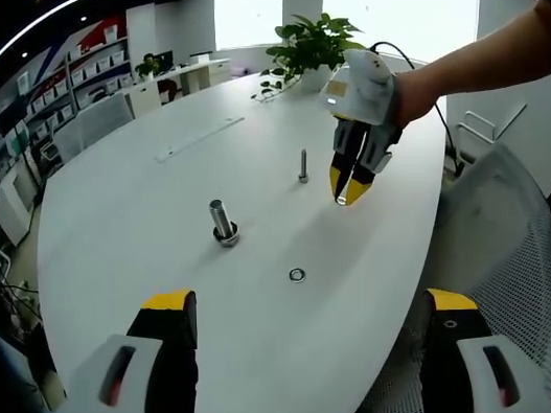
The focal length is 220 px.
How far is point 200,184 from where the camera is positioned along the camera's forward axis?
0.399 metres

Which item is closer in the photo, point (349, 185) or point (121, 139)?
point (349, 185)

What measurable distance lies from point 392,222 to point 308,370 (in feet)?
0.770

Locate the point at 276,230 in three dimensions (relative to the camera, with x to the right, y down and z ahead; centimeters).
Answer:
(0.1, 3.3, 30.6)

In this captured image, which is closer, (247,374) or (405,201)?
(247,374)

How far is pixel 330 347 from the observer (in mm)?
183

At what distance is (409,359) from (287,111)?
698 mm

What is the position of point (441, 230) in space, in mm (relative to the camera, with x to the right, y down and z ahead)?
(262, 41, 279)

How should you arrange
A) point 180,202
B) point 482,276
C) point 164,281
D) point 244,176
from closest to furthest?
point 482,276
point 164,281
point 180,202
point 244,176

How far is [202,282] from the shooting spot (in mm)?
251

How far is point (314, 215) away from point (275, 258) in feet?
0.296

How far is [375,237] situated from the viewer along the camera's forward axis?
278 mm

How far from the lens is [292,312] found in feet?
0.715

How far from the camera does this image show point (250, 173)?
414mm

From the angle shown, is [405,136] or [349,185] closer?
[349,185]

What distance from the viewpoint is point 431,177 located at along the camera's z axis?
1.215ft

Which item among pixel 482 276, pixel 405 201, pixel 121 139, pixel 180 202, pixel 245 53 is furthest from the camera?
pixel 245 53

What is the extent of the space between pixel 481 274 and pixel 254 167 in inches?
16.10

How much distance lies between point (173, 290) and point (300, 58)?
85.6 centimetres

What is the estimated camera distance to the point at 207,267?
267 millimetres

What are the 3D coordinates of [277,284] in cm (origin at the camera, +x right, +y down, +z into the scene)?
(0.1, 9.0, 24.4)

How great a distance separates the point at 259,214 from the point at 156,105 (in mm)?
2430

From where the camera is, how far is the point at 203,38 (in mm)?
3096
